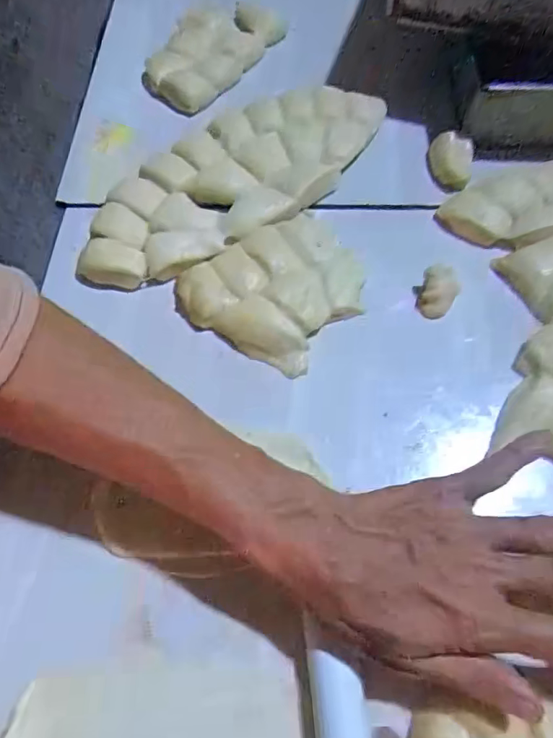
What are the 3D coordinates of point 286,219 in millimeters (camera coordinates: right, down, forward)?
(8, -117, 396)

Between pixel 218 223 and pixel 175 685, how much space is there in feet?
1.022

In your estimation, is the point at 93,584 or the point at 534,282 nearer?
the point at 93,584

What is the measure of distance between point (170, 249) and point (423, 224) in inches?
7.94

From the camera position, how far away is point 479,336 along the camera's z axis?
43.6 centimetres

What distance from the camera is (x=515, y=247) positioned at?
37.9cm

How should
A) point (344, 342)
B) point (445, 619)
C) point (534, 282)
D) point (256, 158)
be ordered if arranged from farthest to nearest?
point (344, 342)
point (256, 158)
point (534, 282)
point (445, 619)

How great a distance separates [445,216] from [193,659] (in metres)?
0.355

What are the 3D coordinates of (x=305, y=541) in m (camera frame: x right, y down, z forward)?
(0.013, 0.081, 0.237)

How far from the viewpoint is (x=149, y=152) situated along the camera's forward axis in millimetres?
431

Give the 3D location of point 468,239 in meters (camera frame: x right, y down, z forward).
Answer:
(0.150, -0.101, 0.393)

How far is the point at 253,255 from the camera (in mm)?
378

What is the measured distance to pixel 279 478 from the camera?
0.818ft

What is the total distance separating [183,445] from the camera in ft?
0.782

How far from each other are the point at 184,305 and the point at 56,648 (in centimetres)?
22.1

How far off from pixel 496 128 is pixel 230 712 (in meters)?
0.457

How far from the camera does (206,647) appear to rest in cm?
27.8

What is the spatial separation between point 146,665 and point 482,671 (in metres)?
0.172

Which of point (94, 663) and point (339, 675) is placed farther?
point (94, 663)

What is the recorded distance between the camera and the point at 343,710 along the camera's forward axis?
0.792ft

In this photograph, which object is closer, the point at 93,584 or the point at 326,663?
the point at 326,663

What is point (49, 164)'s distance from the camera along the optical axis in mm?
402

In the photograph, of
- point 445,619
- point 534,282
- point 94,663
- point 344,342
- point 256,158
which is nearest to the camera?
point 445,619
